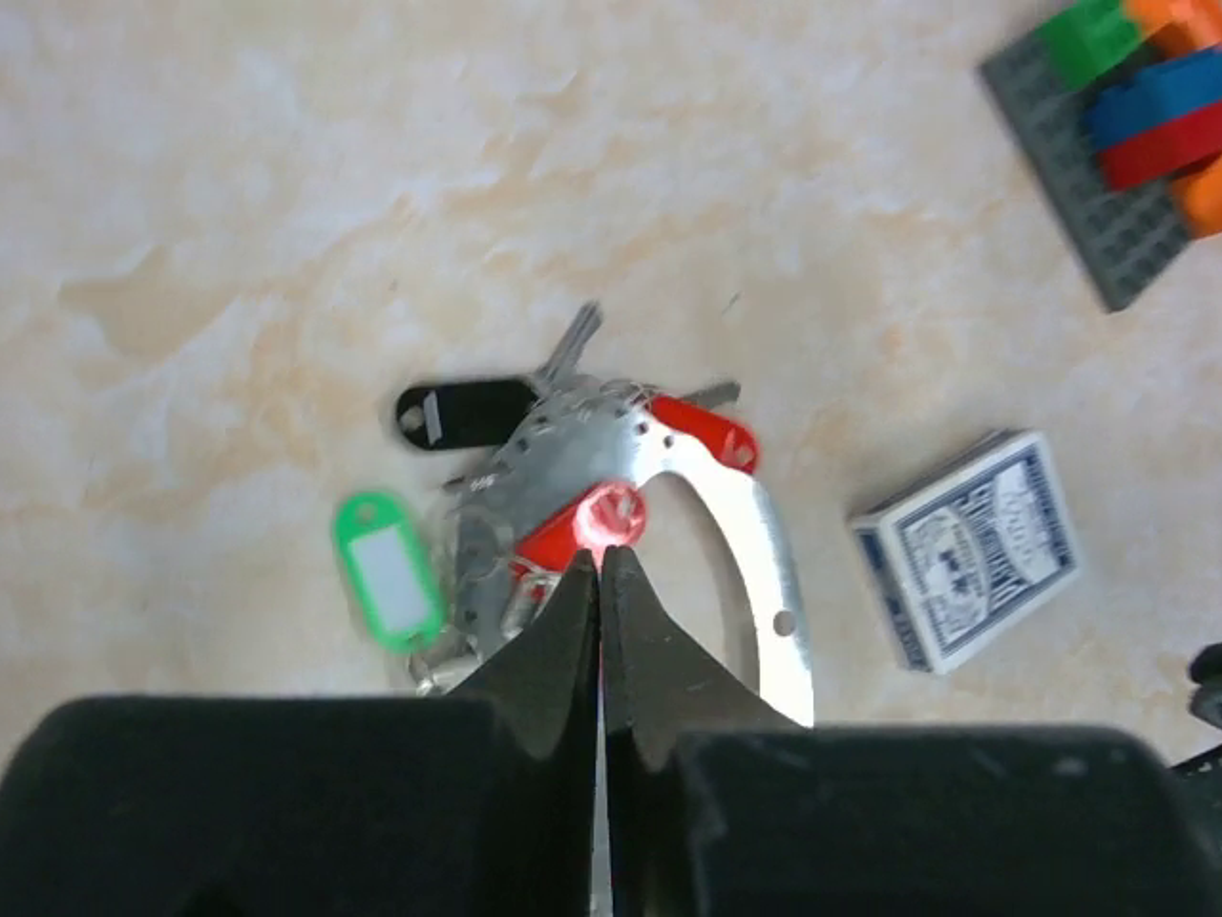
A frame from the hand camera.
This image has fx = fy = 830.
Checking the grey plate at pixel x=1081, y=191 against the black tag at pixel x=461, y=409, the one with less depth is the black tag.
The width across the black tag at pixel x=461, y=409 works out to 2 centimeters.
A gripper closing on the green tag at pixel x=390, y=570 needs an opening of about 2 centimeters.
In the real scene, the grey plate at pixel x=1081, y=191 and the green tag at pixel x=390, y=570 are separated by 34 centimeters, point to point.
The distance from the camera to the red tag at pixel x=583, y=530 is 26 centimeters.
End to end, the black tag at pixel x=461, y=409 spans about 4 centimeters.
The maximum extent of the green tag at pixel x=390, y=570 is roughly 5 centimeters.
